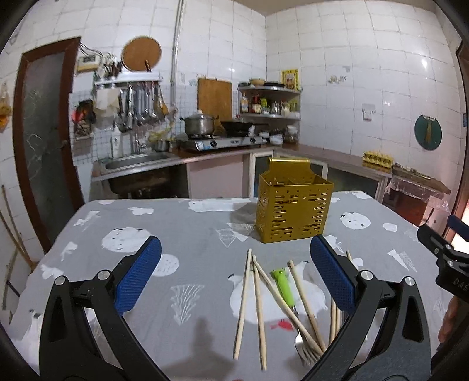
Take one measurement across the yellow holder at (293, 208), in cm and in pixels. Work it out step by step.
Real size ≈ 18.4 cm
Opposite edges: (291, 240), (298, 159)
Size in pixels = √((298 − 291)² + (240 − 159)²) = 81 px
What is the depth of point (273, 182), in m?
0.408
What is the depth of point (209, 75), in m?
1.625
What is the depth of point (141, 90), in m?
1.197
